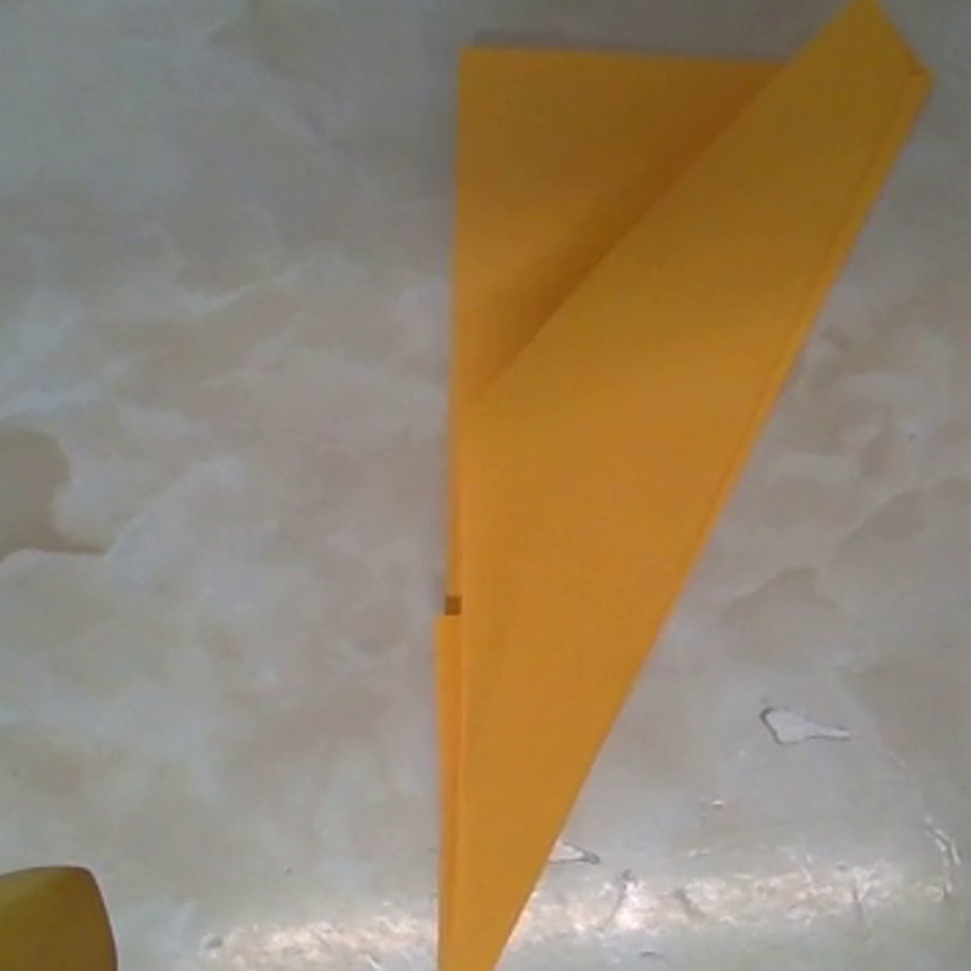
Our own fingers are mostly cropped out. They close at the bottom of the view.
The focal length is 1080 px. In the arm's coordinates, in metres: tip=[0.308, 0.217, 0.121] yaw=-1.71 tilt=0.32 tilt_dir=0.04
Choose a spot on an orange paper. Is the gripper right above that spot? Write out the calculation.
Orange paper: at (663, 211)
Going straight down, the gripper lands at: (671, 627)
Offset right in the picture ≈ -0.001 m
Offset up in the picture ≈ 0.075 m
Picture right, in the arm's axes = (cos(yaw), sin(yaw)) = (cos(-1.71), sin(-1.71)) = (-0.139, -0.990)
Picture up, in the arm's axes = (-sin(yaw), cos(yaw)) = (0.990, -0.139)
Move = offset right * picture right + offset up * picture up = -0.001 * (-0.139, -0.990) + 0.075 * (0.990, -0.139) = (0.074, -0.009) m
Goal = tip + move = (0.308, 0.217) + (0.074, -0.009) = (0.382, 0.208) m
Distance to move = sqrt(0.074^2 + (-0.009)^2) = 0.075 m
Lined up (within 0.02 m)? 0.075 >= 0.02, so no
